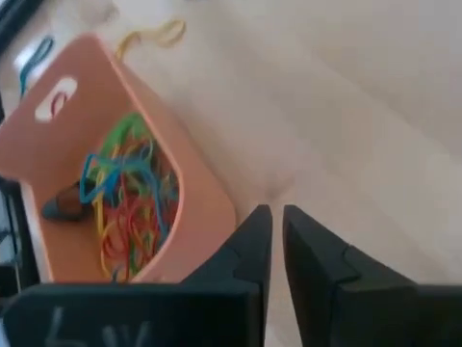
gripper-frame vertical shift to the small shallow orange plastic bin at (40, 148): Down: 0.8 inches
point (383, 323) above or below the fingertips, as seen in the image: Below
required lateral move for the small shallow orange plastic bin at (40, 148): Left
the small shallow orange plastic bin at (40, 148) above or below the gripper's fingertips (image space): Above
